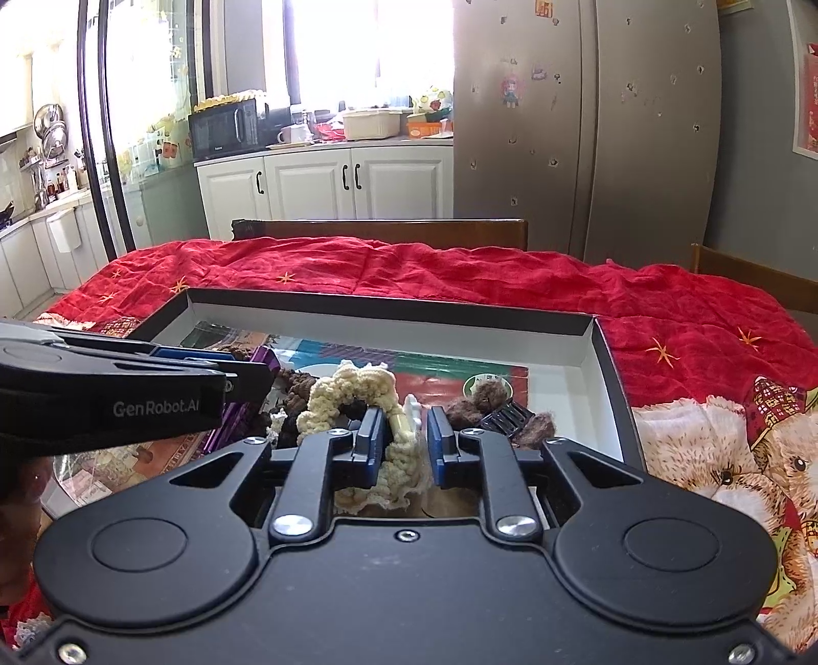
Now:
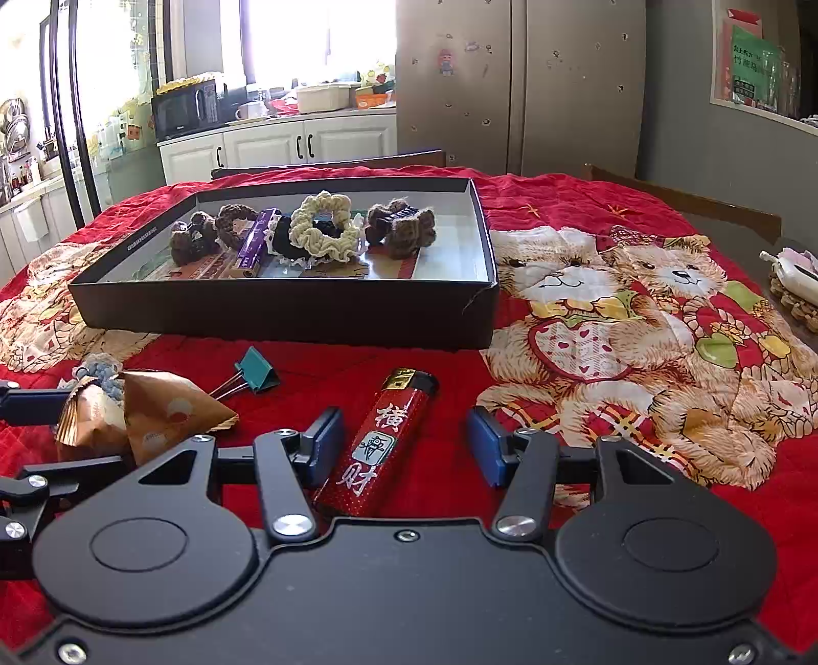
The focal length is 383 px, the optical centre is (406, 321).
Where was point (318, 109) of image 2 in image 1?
[367, 136]
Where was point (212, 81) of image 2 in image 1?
[253, 100]
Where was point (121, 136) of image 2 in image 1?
[158, 152]
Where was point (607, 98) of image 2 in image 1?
[682, 139]
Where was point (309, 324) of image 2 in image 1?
out of view
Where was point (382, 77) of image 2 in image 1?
[436, 104]
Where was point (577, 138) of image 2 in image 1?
[651, 184]
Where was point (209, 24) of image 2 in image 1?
[251, 39]
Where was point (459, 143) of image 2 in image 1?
[523, 185]
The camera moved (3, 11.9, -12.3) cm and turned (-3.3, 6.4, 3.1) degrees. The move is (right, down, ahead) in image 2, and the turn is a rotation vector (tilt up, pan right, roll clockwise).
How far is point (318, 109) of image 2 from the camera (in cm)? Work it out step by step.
Match in image 1: (367, 136)
Lens distortion: too large to triangulate
Depth ≈ 158.8 cm
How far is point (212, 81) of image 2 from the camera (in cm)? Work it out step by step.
Match in image 1: (253, 100)
Lens distortion: too large to triangulate
Depth ≈ 143.5 cm
